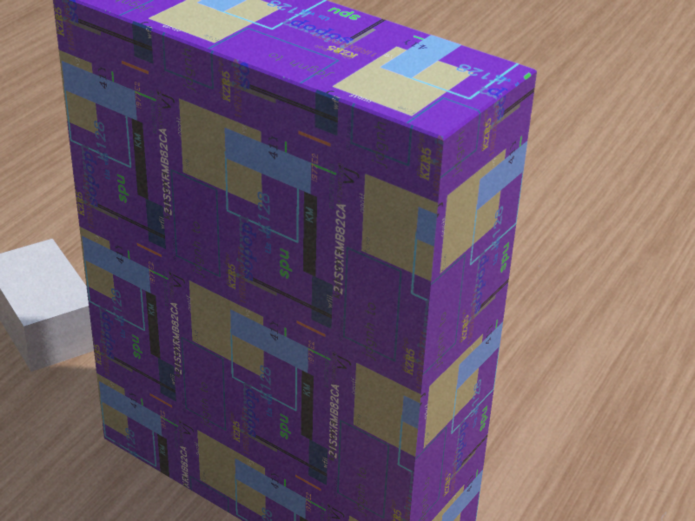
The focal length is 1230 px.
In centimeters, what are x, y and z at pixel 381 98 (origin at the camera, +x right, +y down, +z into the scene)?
(1.1, -5.0, 38.0)

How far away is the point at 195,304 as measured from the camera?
1.557ft

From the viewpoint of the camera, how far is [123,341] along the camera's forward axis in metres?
0.517

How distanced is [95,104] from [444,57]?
0.134 m

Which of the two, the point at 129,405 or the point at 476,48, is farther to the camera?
the point at 476,48

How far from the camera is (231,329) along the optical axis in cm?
46.8

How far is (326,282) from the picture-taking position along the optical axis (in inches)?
16.66

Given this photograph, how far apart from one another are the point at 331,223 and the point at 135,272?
11.4cm

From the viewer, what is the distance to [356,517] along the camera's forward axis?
0.477 metres

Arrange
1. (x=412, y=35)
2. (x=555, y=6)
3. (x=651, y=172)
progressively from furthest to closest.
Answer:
(x=555, y=6) → (x=651, y=172) → (x=412, y=35)

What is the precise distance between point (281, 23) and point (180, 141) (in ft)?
0.181

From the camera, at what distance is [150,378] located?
0.518 m

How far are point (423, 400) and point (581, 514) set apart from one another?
0.494ft

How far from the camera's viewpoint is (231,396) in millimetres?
489

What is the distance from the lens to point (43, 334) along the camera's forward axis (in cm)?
59.5

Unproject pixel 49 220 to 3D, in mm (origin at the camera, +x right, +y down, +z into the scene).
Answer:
(-172, -23, 709)

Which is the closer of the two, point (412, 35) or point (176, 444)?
point (412, 35)
